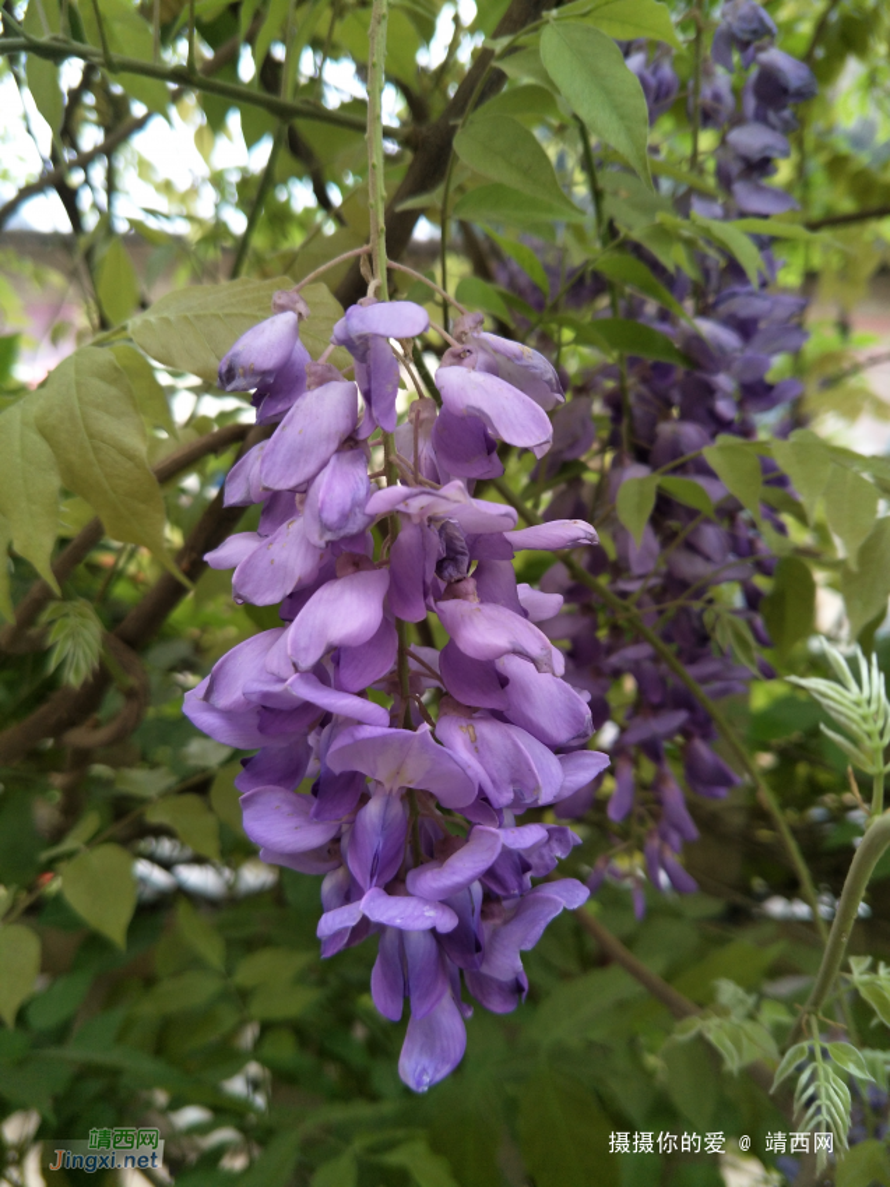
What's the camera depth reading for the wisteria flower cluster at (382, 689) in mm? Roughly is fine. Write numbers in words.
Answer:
two hundred fifty millimetres
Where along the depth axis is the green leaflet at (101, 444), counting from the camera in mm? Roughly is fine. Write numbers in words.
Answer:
two hundred seventy-four millimetres
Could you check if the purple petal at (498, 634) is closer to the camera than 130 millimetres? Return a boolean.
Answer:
false
